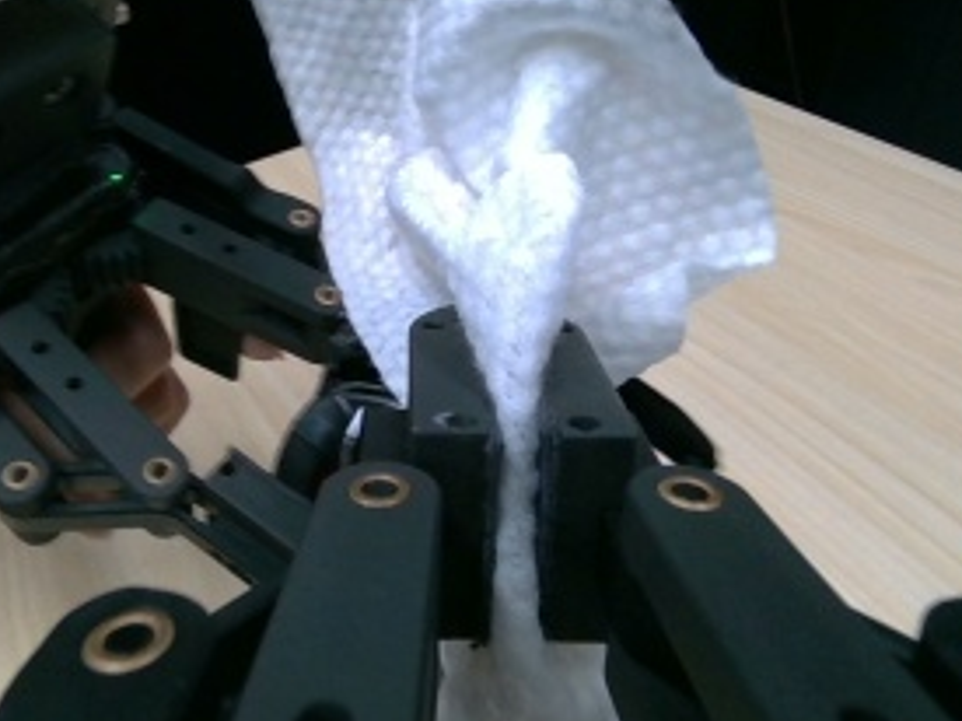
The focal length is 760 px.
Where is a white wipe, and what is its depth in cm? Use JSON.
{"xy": [522, 120], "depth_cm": 9.9}
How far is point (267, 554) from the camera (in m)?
0.13
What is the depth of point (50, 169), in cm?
15.9
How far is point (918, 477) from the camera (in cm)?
27.7
